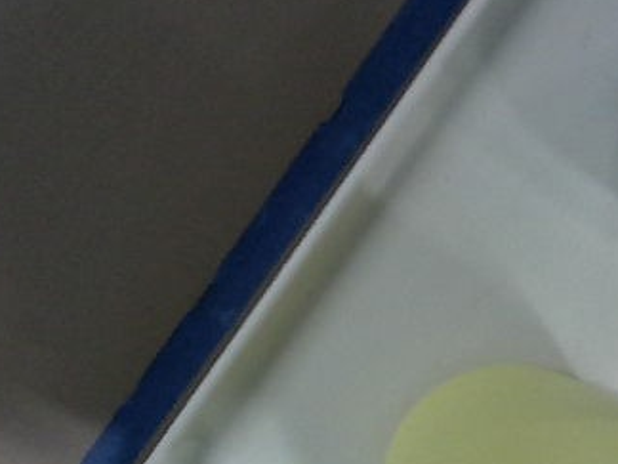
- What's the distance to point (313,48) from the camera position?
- around 18.9cm
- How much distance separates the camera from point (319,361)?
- around 19.6cm
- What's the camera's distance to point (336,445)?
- around 20.0cm
